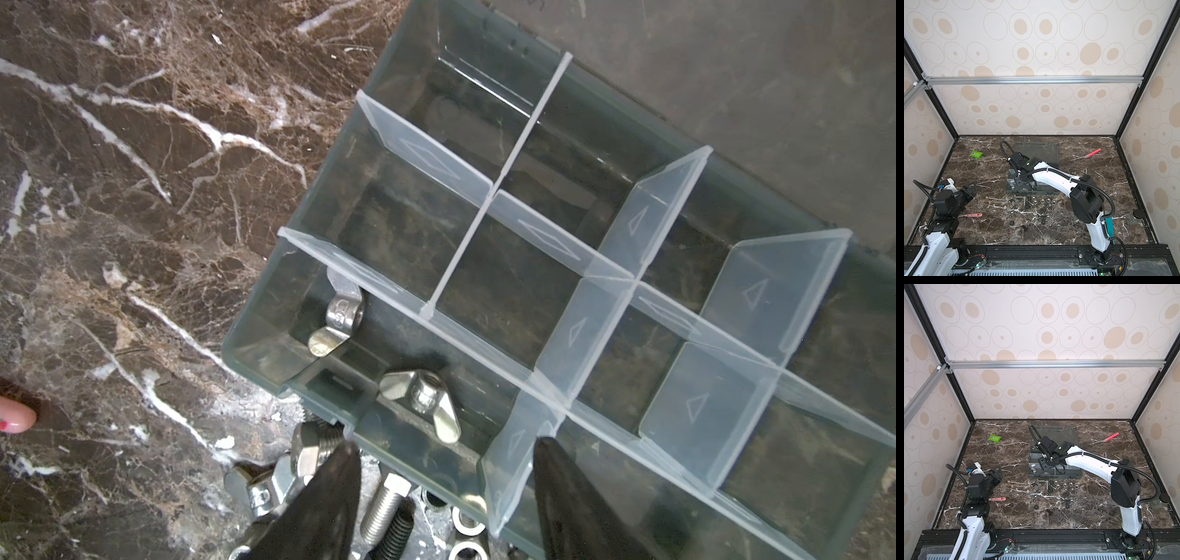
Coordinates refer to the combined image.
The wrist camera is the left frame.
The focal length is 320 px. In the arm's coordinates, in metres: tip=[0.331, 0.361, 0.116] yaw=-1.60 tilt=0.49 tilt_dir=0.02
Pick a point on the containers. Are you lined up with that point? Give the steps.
Containers: pixel (573, 334)
Where the gripper would land: (448, 369)
Error right in the image ~ 0.065 m
Error up in the image ~ 0.024 m
Image right, in the arm's axes = (cos(yaw), sin(yaw)) = (cos(-1.60), sin(-1.60)) = (-0.029, -1.000)
Image up, in the arm's axes = (-sin(yaw), cos(yaw)) = (1.000, -0.029)
Move = error right * image right + error up * image up = 0.065 * (-0.029, -1.000) + 0.024 * (1.000, -0.029) = (0.022, -0.066) m
Goal = tip + move = (0.331, 0.361) + (0.022, -0.066) = (0.353, 0.295) m
Length of the move = sqrt(0.022**2 + (-0.066)**2) = 0.070 m
Lined up (within 0.02 m)? 0.070 >= 0.02, so no
